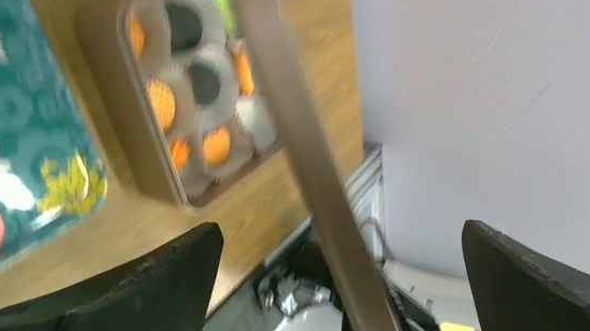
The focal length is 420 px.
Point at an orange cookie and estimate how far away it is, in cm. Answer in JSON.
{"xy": [162, 97], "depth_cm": 37.8}
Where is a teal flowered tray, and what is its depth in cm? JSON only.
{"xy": [50, 173], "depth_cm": 31.5}
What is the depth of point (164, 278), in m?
0.102
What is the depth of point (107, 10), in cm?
29.9
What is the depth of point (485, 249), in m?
0.123
